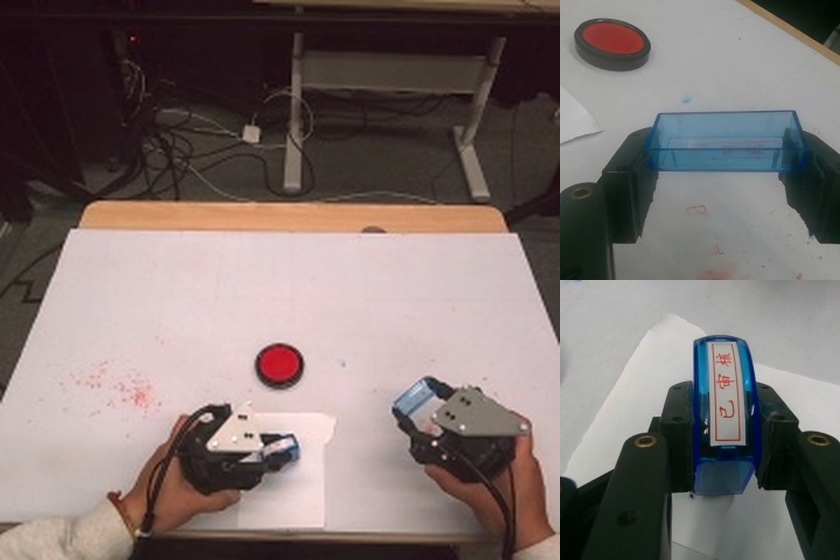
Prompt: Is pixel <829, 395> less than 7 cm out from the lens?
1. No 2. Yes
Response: 1

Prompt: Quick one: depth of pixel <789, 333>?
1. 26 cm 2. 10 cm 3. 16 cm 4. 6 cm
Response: 3

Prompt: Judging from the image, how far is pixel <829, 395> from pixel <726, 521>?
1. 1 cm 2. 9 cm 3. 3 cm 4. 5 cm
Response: 2

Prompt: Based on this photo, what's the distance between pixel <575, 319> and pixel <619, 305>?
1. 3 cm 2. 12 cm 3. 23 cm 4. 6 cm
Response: 1

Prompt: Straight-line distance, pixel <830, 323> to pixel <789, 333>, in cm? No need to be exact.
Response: 3 cm.

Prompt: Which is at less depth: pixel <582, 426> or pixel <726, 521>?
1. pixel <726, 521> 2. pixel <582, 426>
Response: 1

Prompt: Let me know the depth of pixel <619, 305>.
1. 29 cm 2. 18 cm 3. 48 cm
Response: 2

